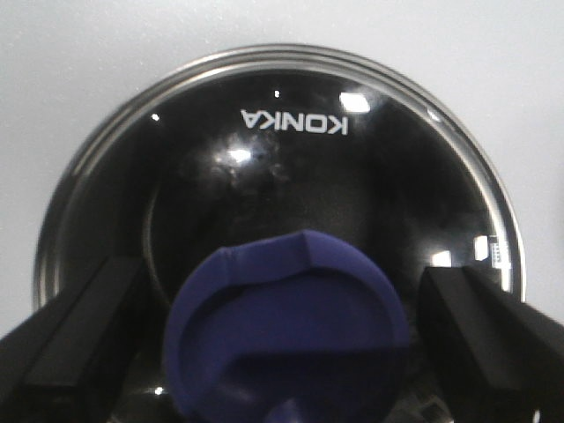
lens-to-point (515, 306) distance:
84 millimetres.
point (463, 242) to point (150, 112) straight line:
120 millimetres.
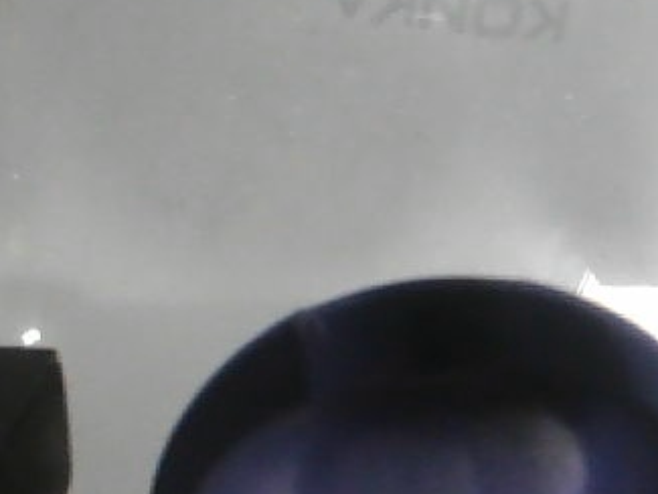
lens-to-point (195, 61) distance:
144 millimetres.
the lid at (407, 146) to point (387, 470) straight line:
55 millimetres.
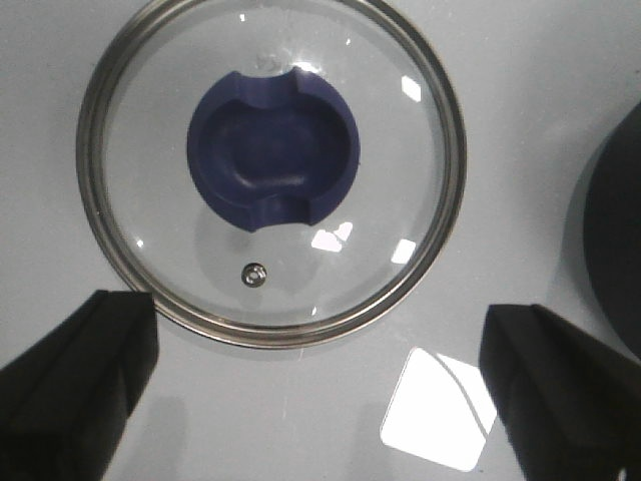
lens-to-point (575, 78) distance:
241 millimetres.
point (575, 78) to point (528, 24) straight line:
35 millimetres.
